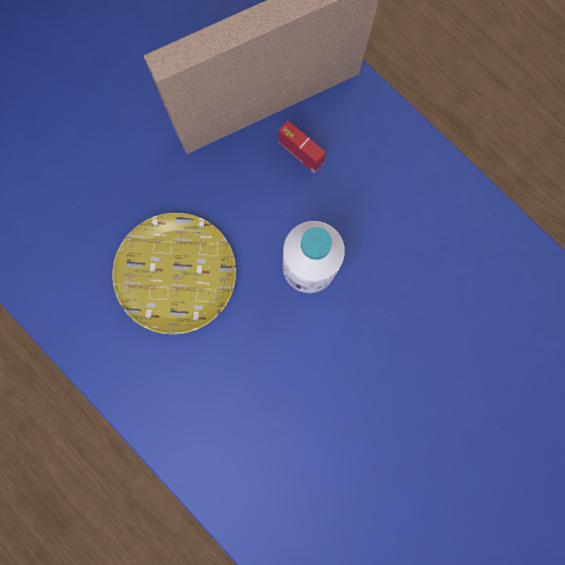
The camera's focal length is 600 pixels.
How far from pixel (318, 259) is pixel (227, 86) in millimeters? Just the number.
204
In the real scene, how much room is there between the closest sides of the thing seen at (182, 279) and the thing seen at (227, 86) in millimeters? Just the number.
77
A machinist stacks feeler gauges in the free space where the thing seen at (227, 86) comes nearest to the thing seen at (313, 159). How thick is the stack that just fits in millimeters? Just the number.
30
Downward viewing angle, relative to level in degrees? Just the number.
81
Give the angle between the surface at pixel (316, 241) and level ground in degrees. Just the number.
0
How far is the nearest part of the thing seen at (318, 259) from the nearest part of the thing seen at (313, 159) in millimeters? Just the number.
83
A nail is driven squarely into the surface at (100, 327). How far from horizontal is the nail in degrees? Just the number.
90
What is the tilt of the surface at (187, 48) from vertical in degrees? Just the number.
90
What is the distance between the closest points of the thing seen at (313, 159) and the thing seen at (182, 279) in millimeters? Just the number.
130
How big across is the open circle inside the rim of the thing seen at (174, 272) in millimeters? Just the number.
139
